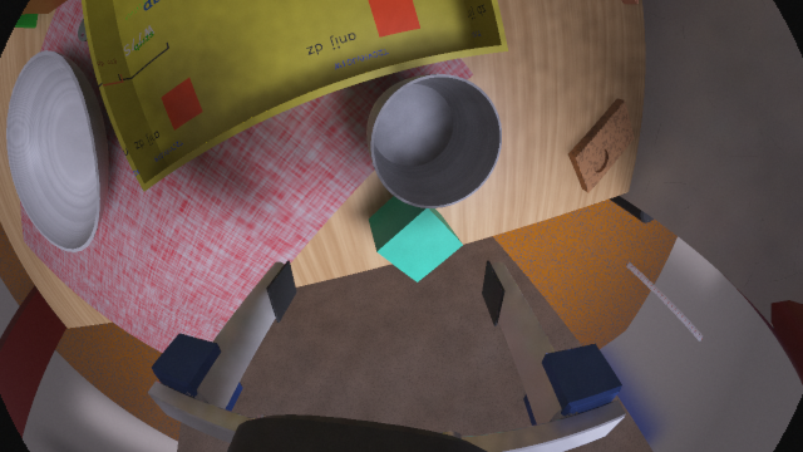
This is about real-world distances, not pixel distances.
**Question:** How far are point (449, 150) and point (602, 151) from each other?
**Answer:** 16.7 cm

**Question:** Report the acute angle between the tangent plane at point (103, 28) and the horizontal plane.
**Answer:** 90°

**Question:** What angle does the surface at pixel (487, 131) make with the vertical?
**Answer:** 2°

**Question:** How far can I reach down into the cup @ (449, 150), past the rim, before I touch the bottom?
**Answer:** 4.9 cm

